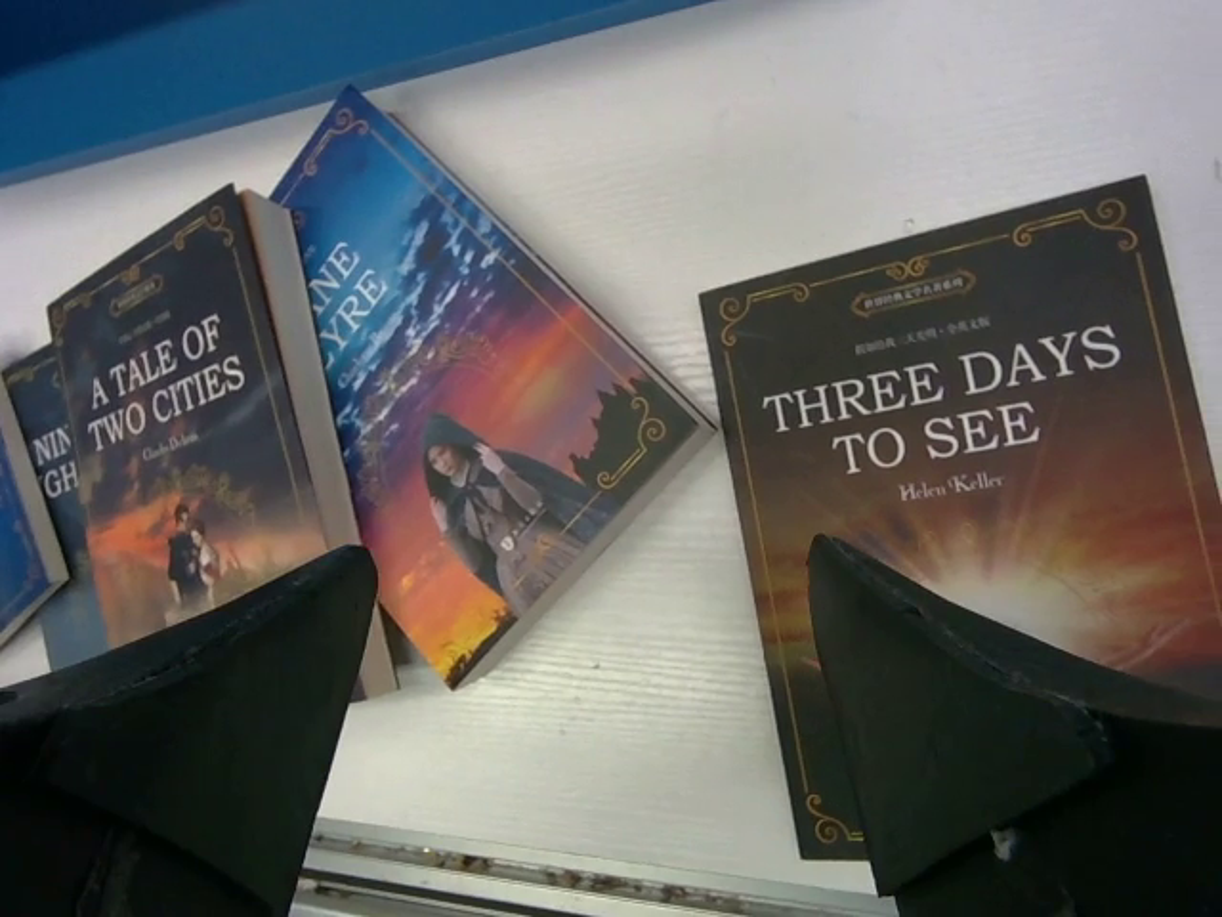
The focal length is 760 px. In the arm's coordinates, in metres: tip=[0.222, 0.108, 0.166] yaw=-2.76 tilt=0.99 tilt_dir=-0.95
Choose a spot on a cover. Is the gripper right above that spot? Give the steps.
Cover: at (197, 495)
Going straight down, the gripper lands at: (736, 540)
Offset right in the image: about -0.216 m
Offset up in the image: about 0.021 m
Image right, in the arm's axes = (cos(yaw), sin(yaw)) = (cos(-2.76), sin(-2.76)) = (-0.928, -0.372)
Image up, in the arm's axes = (-sin(yaw), cos(yaw)) = (0.372, -0.928)
Move = offset right * image right + offset up * image up = -0.216 * (-0.928, -0.372) + 0.021 * (0.372, -0.928) = (0.208, 0.061) m
Target = tip + move = (0.222, 0.108) + (0.208, 0.061) = (0.430, 0.169) m
Distance to move = sqrt(0.208^2 + 0.061^2) = 0.217 m
Lined up (within 0.02 m)? 0.217 >= 0.02, so no
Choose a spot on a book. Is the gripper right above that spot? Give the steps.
Book: at (961, 400)
Going straight down, the gripper lands at: (736, 540)
Offset right in the image: about 0.079 m
Offset up in the image: about 0.047 m
Image right, in the arm's axes = (cos(yaw), sin(yaw)) = (cos(-2.76), sin(-2.76)) = (-0.928, -0.372)
Image up, in the arm's axes = (-sin(yaw), cos(yaw)) = (0.372, -0.928)
Move = offset right * image right + offset up * image up = 0.079 * (-0.928, -0.372) + 0.047 * (0.372, -0.928) = (-0.056, -0.073) m
Target = tip + move = (0.222, 0.108) + (-0.056, -0.073) = (0.166, 0.035) m
Distance to move = sqrt((-0.056)^2 + (-0.073)^2) = 0.092 m
Lined up (within 0.02 m)? 0.092 >= 0.02, so no
